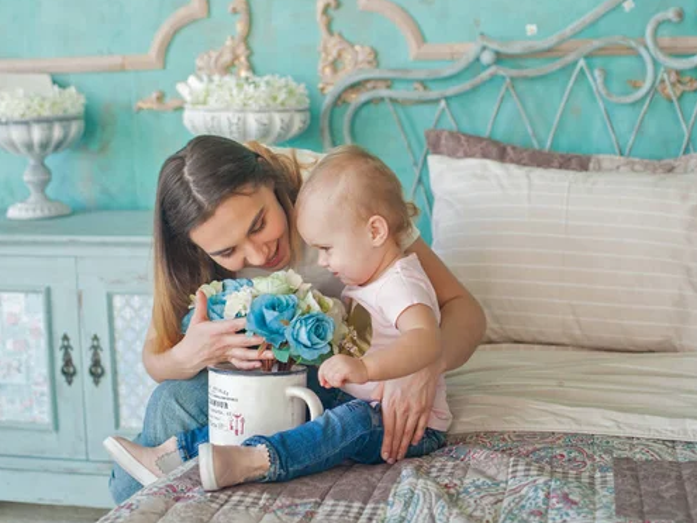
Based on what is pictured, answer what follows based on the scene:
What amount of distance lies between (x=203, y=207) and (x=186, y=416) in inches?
15.7

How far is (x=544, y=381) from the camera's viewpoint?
194 centimetres

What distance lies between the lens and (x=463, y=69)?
2.77m

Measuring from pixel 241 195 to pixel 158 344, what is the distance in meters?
0.37

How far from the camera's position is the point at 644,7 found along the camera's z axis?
2.64 m

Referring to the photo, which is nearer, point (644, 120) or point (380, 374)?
point (380, 374)

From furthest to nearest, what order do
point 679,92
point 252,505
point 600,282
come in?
point 679,92 → point 600,282 → point 252,505

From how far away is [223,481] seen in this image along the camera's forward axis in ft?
4.77

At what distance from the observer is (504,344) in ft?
7.44

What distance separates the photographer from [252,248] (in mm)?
1769

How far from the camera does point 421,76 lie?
275cm

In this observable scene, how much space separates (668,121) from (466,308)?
1.08 meters

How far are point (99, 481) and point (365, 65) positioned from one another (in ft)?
4.55

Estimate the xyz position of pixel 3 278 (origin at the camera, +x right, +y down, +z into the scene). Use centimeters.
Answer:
(-95, 5, 271)

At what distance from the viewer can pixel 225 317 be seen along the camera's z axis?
167 cm

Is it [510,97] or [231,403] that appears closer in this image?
[231,403]

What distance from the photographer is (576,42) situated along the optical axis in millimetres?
2685

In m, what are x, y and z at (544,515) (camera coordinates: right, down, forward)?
(0.27, 0.35, 1.36)

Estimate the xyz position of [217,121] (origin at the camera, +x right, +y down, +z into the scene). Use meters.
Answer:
(-0.35, -0.37, 2.65)

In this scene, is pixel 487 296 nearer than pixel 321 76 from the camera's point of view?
Yes

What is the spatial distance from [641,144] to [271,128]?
101 centimetres

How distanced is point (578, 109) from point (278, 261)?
1226 mm

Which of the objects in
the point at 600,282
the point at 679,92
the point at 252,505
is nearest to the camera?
the point at 252,505
